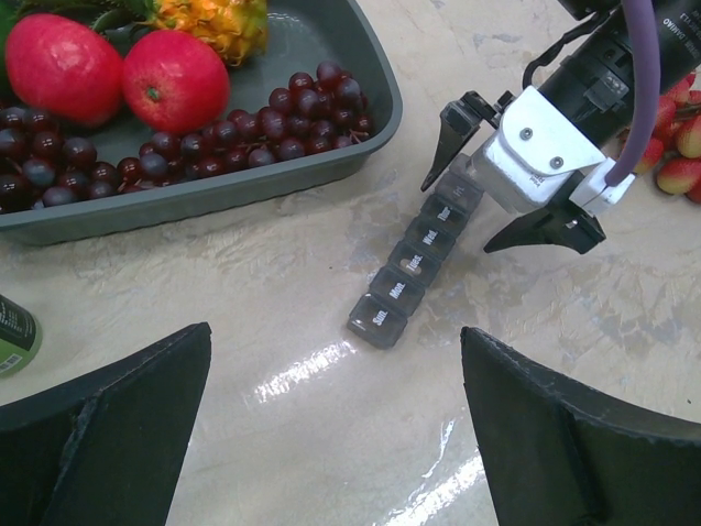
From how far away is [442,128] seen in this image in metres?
0.285

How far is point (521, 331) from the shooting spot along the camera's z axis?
356 millimetres

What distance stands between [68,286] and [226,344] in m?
0.121

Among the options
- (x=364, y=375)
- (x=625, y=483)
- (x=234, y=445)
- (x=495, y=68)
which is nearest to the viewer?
(x=625, y=483)

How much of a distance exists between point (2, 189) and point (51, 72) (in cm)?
9.2

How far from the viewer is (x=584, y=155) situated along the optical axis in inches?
7.87

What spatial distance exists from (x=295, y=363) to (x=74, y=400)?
0.776 feet

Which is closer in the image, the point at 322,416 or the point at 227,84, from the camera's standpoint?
the point at 322,416

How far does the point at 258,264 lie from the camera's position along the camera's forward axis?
1.120ft

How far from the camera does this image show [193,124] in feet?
1.104

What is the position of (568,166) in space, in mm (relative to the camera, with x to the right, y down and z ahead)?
(102, -45, 198)

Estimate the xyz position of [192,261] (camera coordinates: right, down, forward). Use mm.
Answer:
(-123, -1, 333)

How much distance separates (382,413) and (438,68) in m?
0.370

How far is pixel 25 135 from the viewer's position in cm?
29.6

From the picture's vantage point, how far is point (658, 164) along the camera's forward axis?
0.463 m

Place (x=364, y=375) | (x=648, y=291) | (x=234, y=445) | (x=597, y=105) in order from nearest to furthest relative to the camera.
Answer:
(x=597, y=105) < (x=234, y=445) < (x=364, y=375) < (x=648, y=291)

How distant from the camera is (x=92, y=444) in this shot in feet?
0.268

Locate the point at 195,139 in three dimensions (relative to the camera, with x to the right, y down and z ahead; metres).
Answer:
(-0.119, -0.095, 0.330)

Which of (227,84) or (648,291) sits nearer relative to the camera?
(227,84)

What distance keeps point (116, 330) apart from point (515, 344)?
0.306 m

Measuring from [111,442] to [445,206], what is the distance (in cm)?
32.0

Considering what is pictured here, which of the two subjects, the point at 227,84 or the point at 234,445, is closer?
the point at 234,445

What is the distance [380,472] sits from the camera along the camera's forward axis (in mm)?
293
